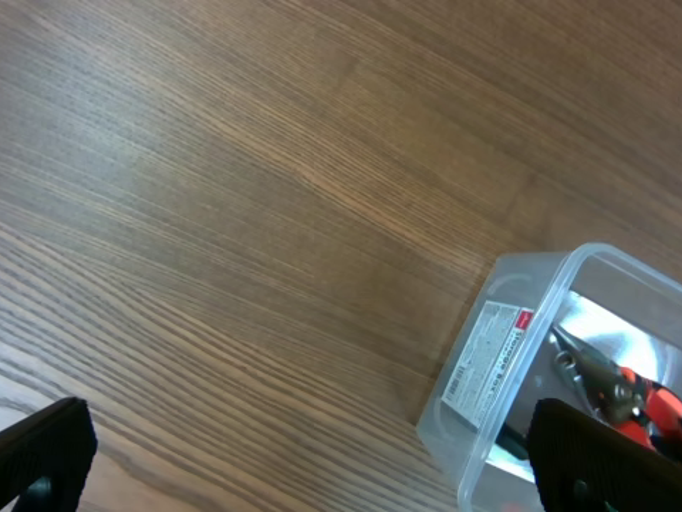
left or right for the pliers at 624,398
right
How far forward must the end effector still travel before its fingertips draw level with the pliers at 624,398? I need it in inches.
8.4 inches
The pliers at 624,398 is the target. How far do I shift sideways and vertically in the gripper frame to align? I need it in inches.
right by 9.9 inches and down by 7.7 inches
